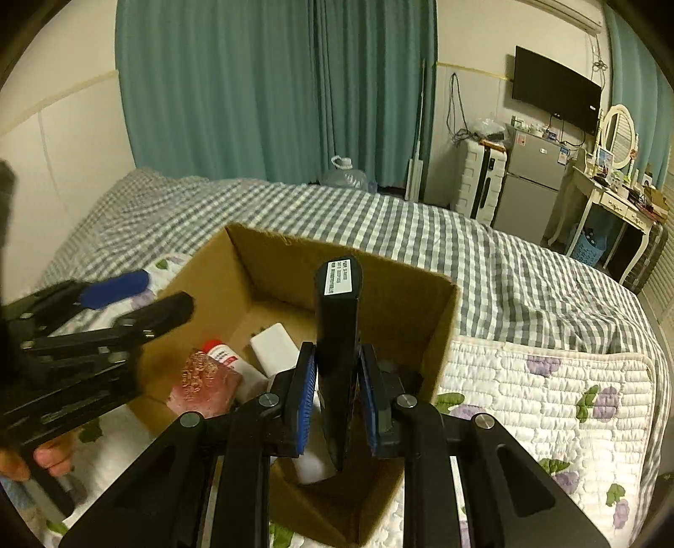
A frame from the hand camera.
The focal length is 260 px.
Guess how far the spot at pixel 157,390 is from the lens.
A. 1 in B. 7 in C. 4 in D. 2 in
B
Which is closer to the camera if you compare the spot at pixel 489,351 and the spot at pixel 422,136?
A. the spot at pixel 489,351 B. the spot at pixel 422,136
A
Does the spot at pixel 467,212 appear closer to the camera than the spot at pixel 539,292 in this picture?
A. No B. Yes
A
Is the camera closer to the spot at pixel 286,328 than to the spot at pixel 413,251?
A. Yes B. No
A
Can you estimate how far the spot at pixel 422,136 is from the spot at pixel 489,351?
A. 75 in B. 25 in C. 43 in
A
